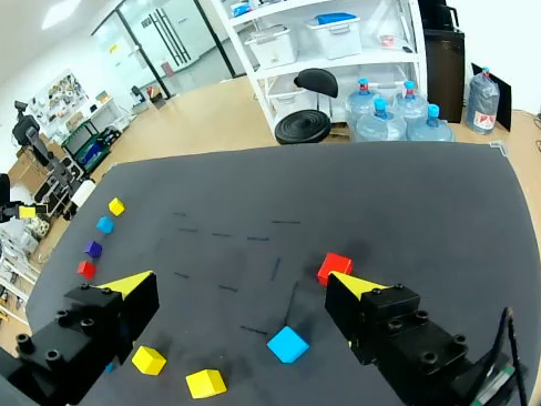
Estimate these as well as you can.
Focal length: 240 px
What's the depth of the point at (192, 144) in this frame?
221.8 centimetres
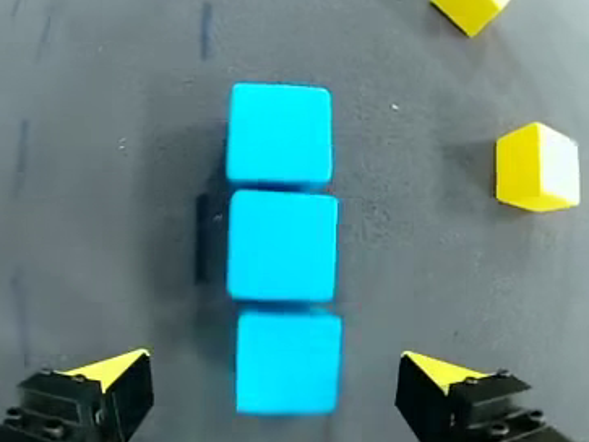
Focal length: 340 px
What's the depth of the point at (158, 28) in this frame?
12.5 centimetres
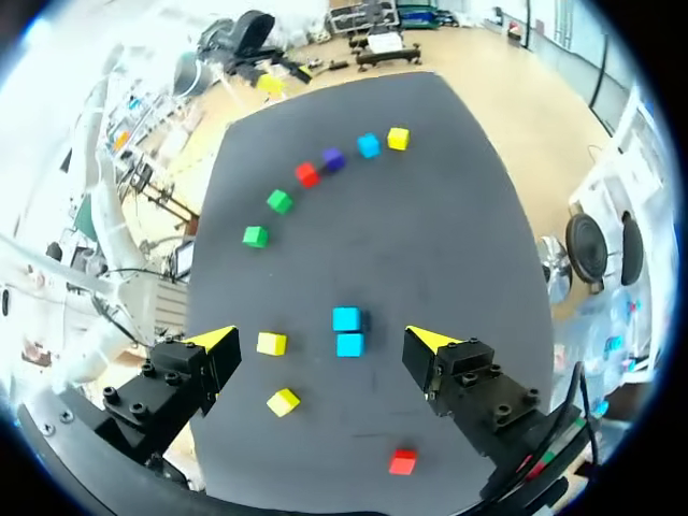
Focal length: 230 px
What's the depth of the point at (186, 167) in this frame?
205.0 centimetres
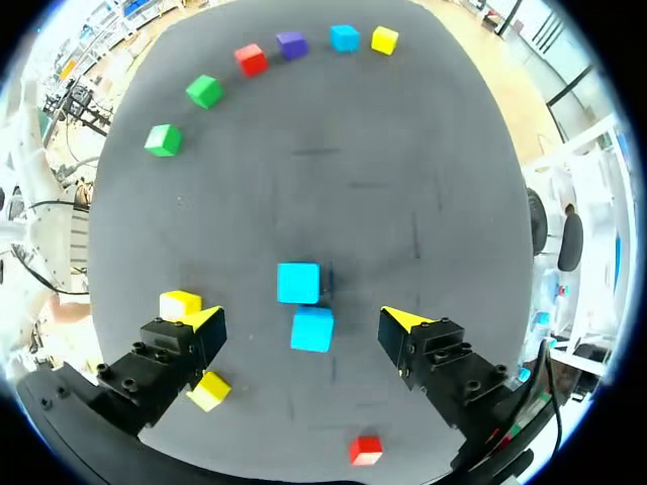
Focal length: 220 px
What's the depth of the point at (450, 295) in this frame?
17.6 centimetres
